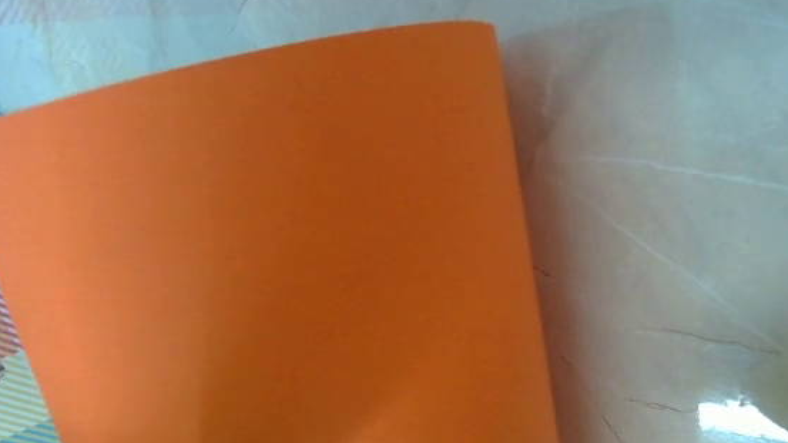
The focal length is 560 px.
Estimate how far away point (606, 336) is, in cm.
11.5
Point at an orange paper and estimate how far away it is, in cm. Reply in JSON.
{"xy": [258, 255], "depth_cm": 7.8}
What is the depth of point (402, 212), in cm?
8.2
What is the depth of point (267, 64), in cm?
7.4
